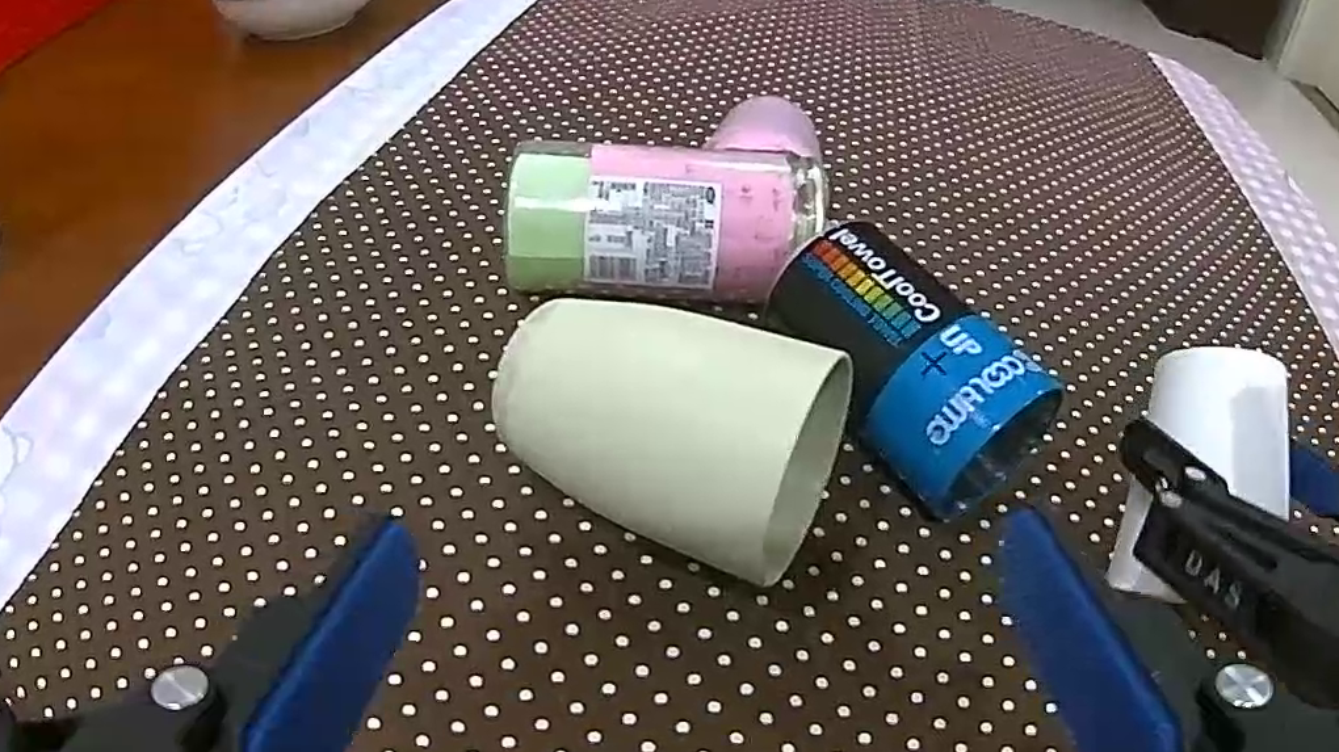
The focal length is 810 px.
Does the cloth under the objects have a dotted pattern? Yes, it is dark brown with small light dots.
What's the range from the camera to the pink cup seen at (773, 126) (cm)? The pink cup seen at (773, 126) sits about 38.9 cm away.
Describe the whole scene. Several cups and cylindrical containers sit on a cloth with a pale border, most of them lying on their sides. A gripper with dark blue pads reaches in from the bottom of the view, and another dark gripper part is near a white cylinder on the right. A brown wooden surface and part of a white rounded object show at the upper left.
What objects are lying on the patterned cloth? There is a pale green cup, a black and blue container, a clear container with pink and green on it, a pink rounded object and a white cylinder.
